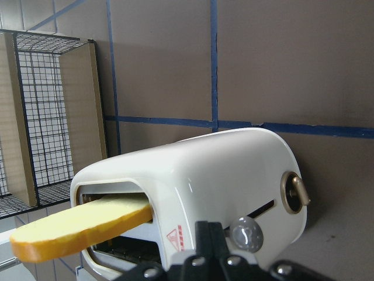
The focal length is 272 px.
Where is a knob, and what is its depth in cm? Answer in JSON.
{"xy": [246, 233], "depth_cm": 17.5}
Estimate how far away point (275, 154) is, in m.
0.262
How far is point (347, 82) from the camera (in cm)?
25.0
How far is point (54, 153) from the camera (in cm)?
70.3
